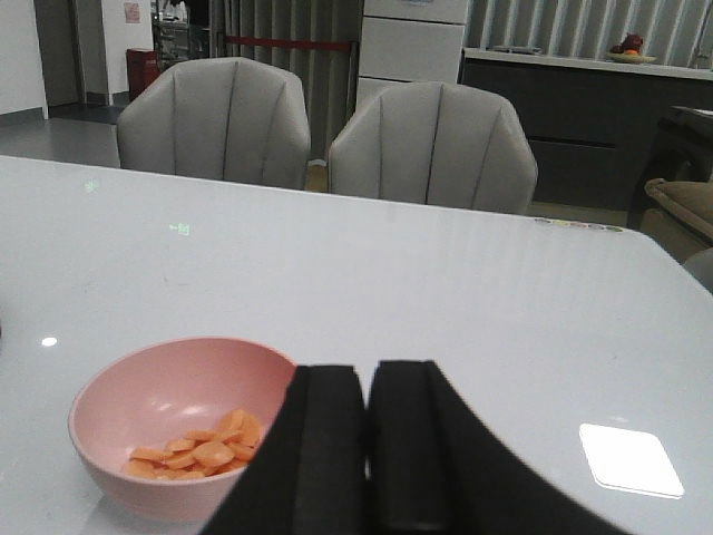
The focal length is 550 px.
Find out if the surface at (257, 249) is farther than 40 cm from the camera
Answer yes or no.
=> yes
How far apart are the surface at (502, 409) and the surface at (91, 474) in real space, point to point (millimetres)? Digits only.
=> 292
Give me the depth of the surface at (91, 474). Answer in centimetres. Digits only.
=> 28.5
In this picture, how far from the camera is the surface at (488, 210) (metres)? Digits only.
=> 1.236
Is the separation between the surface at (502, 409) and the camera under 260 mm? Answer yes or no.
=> no
